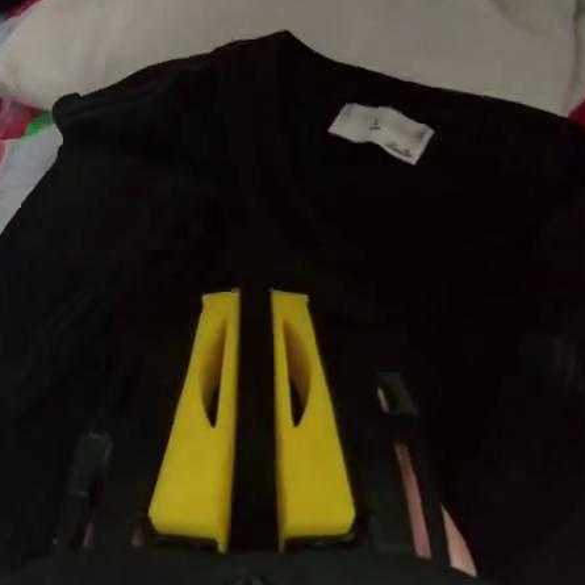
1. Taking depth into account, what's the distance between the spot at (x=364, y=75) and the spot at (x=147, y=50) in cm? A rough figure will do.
Approximately 16 cm.
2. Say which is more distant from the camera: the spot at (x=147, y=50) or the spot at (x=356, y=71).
The spot at (x=147, y=50) is the more distant one.
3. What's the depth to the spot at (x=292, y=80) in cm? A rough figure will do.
Its depth is about 17 cm.
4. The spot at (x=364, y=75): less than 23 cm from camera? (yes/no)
yes
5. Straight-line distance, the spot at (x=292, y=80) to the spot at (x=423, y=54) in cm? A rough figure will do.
Estimated: 7 cm.
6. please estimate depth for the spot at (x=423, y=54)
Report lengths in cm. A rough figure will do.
Estimated at 17 cm.
